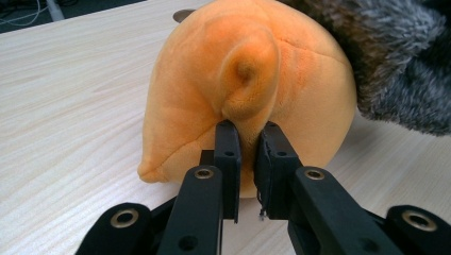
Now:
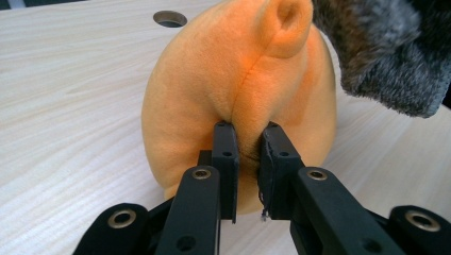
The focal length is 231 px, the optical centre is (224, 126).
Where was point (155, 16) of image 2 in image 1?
[175, 16]
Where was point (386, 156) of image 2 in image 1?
[435, 140]
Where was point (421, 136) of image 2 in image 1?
out of view
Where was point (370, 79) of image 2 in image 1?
moved
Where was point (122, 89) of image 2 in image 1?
[144, 85]
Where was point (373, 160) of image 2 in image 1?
[418, 145]
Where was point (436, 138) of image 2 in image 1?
out of view
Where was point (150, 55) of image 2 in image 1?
hidden
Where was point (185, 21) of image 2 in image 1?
hidden
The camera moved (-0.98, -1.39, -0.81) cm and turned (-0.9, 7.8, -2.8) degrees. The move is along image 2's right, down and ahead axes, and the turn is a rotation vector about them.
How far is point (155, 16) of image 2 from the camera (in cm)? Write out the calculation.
In image 1: (175, 16)
Lens distortion: small
With the camera's turn undone = (175, 16) rotated by (0.9, -7.8, 2.8) degrees = (146, 4)
Parallax in y = 4 - 16 = -12 px
Pixels from centre = 4 - 126 = -122 px
Depth = (focal length * move down - pixels from centre * move ahead) / parallax = (231 * (-1.39) - (-122) * (-0.81)) / (-12) = (-321.09 - 98.82) / (-12) = -419.91 / (-12) = 35.0 cm
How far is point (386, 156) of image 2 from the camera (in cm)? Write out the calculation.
In image 1: (435, 140)
Lens distortion: small
With the camera's turn undone = (435, 140) rotated by (0.9, -7.8, 2.8) degrees = (383, 144)
Parallax in y = 144 - 156 = -12 px
Pixels from centre = 144 - 126 = 18 px
Depth = (focal length * move down - pixels from centre * move ahead) / parallax = (231 * (-1.39) - 18 * (-0.81)) / (-12) = (-321.09 - (-14.58)) / (-12) = -306.51 / (-12) = 25.5 cm
